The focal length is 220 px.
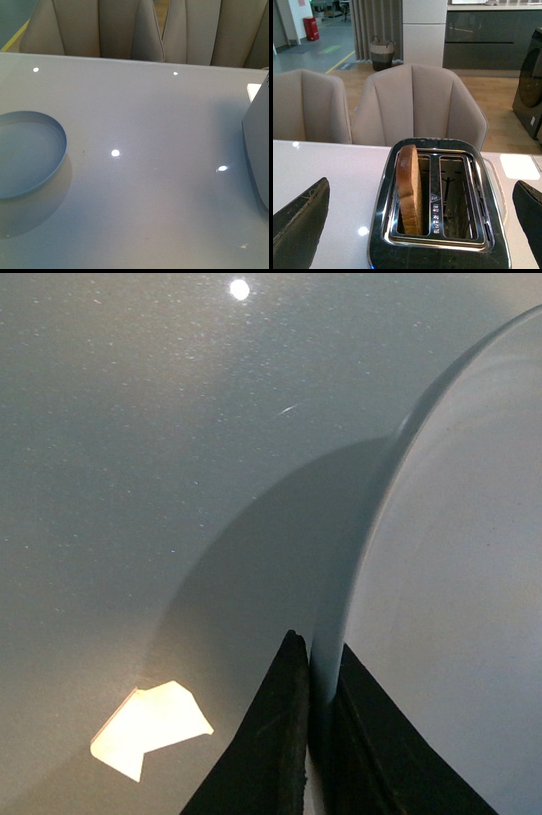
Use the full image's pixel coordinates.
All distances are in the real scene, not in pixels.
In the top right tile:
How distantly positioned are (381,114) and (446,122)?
0.852ft

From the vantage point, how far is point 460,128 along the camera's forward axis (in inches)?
33.95

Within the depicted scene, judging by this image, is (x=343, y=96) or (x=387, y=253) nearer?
(x=387, y=253)

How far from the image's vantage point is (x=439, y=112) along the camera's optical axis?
873 mm

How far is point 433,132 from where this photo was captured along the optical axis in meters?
0.897

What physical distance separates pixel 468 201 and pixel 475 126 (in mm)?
563

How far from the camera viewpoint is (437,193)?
0.293m

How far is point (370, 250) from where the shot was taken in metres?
0.225

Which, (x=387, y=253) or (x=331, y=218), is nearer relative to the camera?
(x=387, y=253)

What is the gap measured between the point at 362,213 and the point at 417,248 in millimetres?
300

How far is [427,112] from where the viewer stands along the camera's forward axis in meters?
0.876

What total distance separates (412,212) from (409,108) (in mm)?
642

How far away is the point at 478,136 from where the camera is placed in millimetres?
833

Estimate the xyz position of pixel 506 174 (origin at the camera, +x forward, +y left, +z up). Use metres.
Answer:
(0.608, -0.268, -0.109)

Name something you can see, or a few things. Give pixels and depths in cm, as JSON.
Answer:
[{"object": "silver toaster", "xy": [439, 255], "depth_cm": 22.1}, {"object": "bread", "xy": [408, 190], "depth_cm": 25.2}, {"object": "white card", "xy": [518, 166], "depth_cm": 63.9}]

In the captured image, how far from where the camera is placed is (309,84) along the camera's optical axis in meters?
0.831

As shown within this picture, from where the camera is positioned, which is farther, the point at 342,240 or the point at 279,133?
the point at 279,133

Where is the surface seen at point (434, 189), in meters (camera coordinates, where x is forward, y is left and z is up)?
(0.298, -0.036, -0.074)
